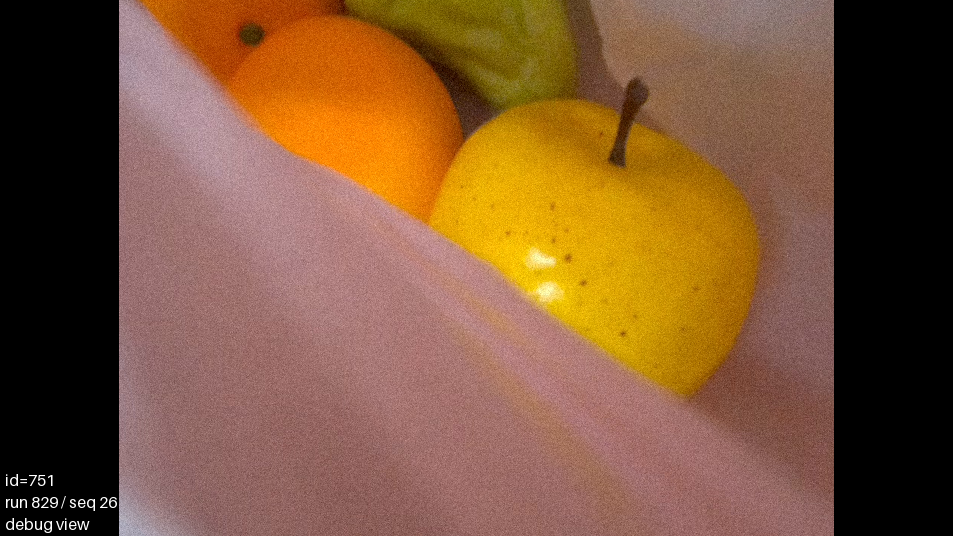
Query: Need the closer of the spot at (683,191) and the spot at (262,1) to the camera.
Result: The spot at (683,191)
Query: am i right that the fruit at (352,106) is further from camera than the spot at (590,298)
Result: Yes
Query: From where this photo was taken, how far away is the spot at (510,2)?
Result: Around 0.133 m
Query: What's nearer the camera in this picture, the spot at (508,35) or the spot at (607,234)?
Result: The spot at (607,234)
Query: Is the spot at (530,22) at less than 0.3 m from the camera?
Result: Yes
